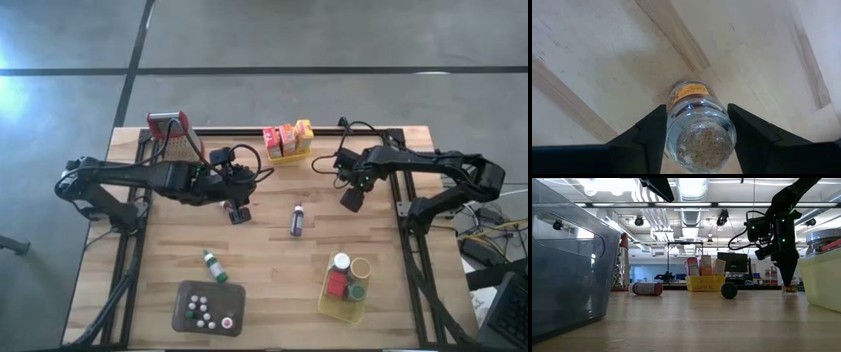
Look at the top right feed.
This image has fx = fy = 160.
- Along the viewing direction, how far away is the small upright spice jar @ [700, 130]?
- 75 millimetres
